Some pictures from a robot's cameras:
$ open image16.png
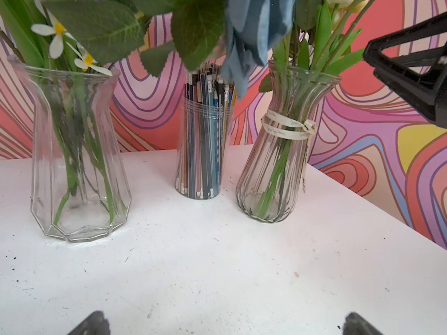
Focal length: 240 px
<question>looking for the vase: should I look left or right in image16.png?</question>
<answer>left</answer>
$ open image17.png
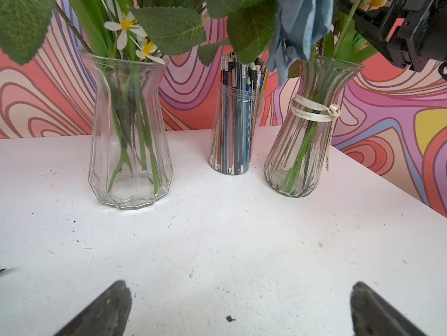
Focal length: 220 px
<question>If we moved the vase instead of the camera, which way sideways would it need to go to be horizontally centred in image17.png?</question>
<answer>left</answer>
